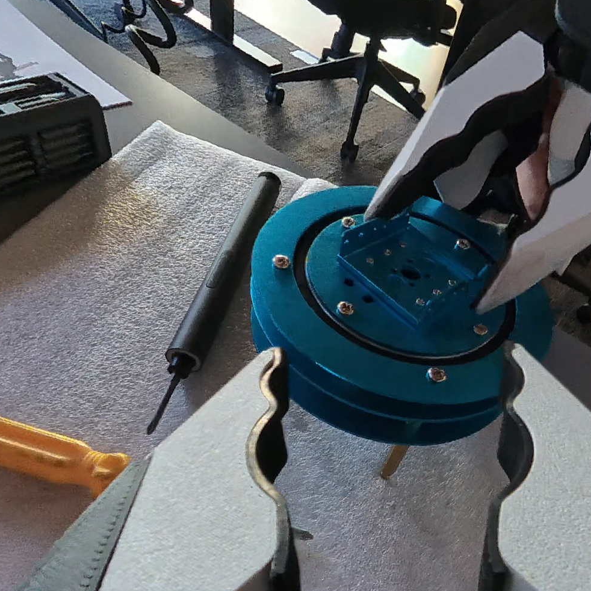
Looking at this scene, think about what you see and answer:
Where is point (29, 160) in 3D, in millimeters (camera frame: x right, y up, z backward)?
(-138, 66, -320)

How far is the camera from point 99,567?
0.238 feet

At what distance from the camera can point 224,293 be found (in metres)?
0.262

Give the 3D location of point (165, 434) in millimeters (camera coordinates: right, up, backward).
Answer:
(-54, -62, -215)

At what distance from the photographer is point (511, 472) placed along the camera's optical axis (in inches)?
3.68

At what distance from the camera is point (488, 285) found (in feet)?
0.554

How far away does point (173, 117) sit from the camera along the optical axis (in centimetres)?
41.4

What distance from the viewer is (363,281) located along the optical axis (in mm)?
184

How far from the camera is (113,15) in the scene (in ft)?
7.384

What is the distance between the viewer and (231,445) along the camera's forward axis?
9.5 centimetres

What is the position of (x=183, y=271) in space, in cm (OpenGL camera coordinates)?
(-5.7, 0.8, -28.9)

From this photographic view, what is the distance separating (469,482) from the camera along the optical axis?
8.16 inches
